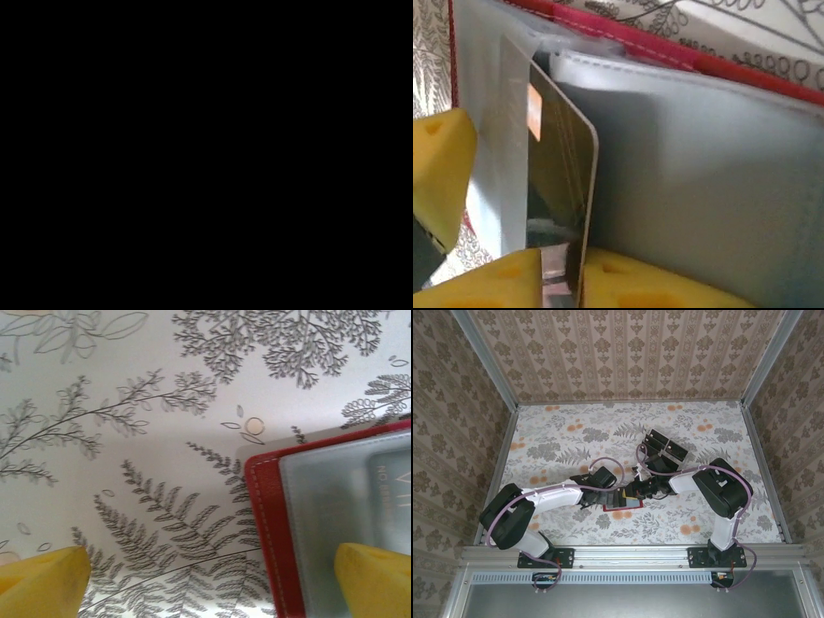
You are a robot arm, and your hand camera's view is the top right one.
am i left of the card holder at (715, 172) Yes
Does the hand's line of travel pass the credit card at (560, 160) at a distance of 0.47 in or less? No
